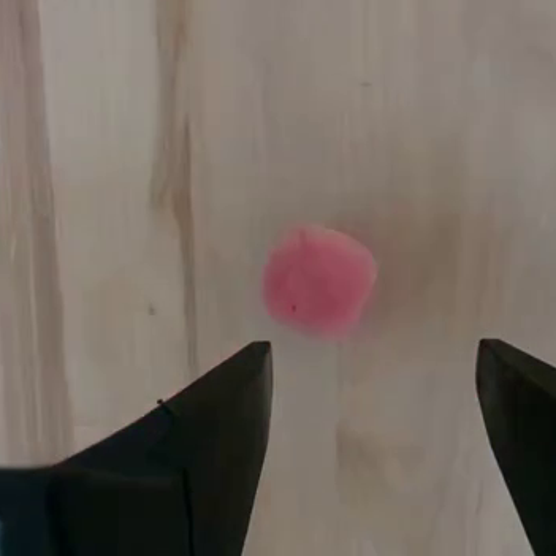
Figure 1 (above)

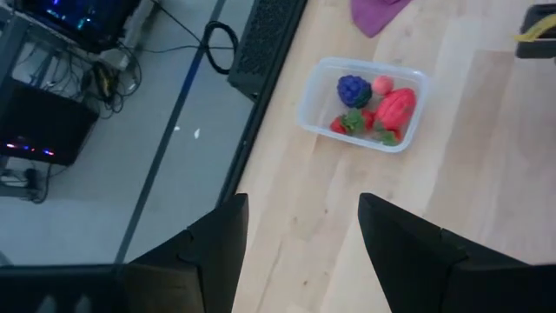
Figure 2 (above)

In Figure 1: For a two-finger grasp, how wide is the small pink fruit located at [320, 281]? I'd put it at 3.3 centimeters.
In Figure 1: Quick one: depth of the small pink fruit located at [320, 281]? Close to 14.4 centimeters.
